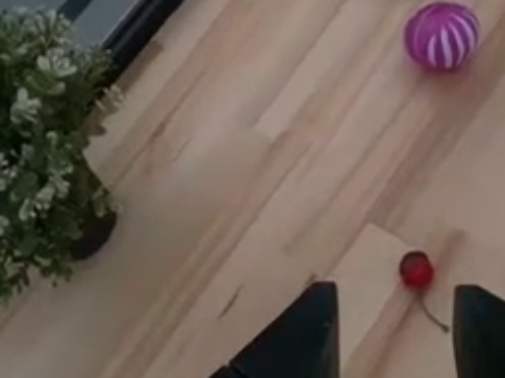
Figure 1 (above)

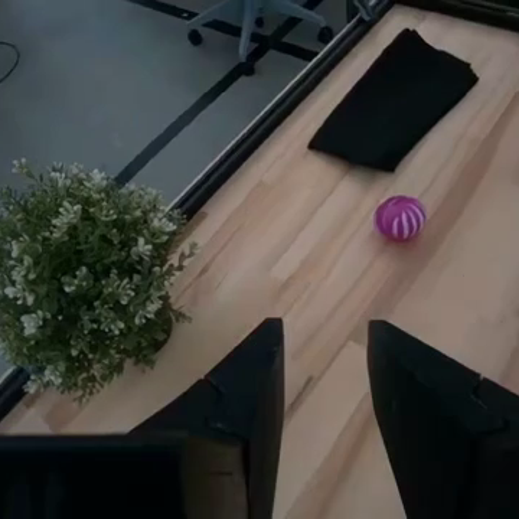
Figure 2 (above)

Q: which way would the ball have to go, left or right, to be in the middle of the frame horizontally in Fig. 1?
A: left
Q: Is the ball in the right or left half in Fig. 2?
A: right
